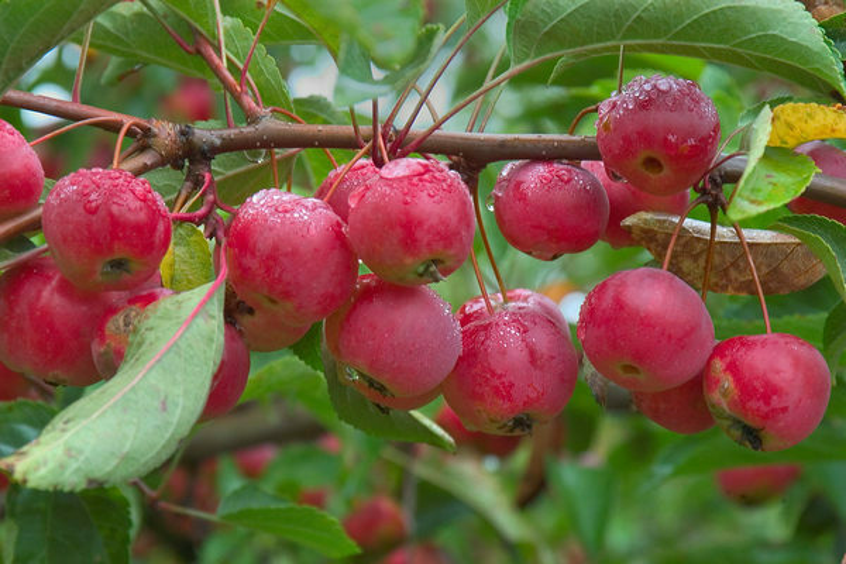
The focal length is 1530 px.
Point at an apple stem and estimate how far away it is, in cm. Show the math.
Location: (481, 224)
Endpoints: (467, 167), (504, 302)
Apparent size = sqrt((504 - 467)^2 + (302 - 167)^2) = 140 px
Real size ≈ 3.4 cm
Distance from the camera = focal length * real size / apparent size = 1530 * 3.4 / 140 = 37.2 cm
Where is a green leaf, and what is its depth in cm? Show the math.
Location: (286, 520)
Endpoints: (223, 498), (358, 549)
Apparent size = sqrt((358 - 223)^2 + (549 - 498)^2) = 144 px
Real size ≈ 4.3 cm
Distance from the camera = focal length * real size / apparent size = 1530 * 4.3 / 144 = 45.7 cm
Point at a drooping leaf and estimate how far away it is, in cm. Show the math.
Location: (728, 254)
Endpoints: (622, 224), (822, 275)
Apparent size = sqrt((822 - 622)^2 + (275 - 224)^2) = 206 px
Real size ≈ 5.1 cm
Distance from the camera = focal length * real size / apparent size = 1530 * 5.1 / 206 = 37.9 cm
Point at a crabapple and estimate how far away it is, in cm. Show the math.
Location: (645, 330)
Endpoints: (581, 309), (709, 350)
Apparent size = sqrt((709 - 581)^2 + (350 - 309)^2) = 134 px
Real size ≈ 3.0 cm
Distance from the camera = focal length * real size / apparent size = 1530 * 3.0 / 134 = 34.3 cm
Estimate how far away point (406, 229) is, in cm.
32.3
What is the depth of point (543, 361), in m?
0.353
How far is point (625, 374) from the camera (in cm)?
34.5
